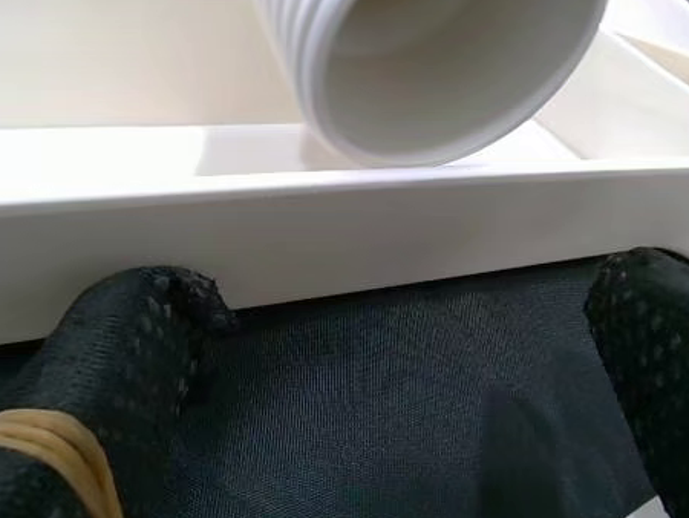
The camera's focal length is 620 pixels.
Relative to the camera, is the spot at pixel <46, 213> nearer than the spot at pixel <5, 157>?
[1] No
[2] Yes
2
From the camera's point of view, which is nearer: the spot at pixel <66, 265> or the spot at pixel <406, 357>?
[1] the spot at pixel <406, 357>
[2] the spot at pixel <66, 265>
2
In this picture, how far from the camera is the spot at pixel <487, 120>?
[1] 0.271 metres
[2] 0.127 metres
2
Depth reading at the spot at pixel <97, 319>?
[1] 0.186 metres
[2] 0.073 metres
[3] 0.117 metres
2
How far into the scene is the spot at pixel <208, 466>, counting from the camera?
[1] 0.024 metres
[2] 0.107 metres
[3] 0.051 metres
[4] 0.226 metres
2
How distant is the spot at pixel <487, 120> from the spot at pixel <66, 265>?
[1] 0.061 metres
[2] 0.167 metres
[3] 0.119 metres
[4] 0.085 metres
4
